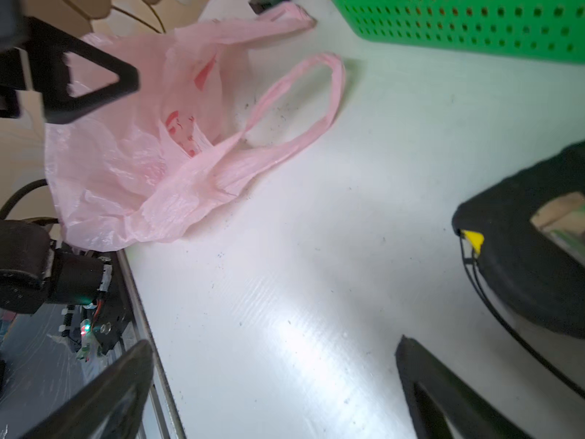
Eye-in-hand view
The distance from the fingertips to the pink bag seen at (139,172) is 29.1 centimetres.
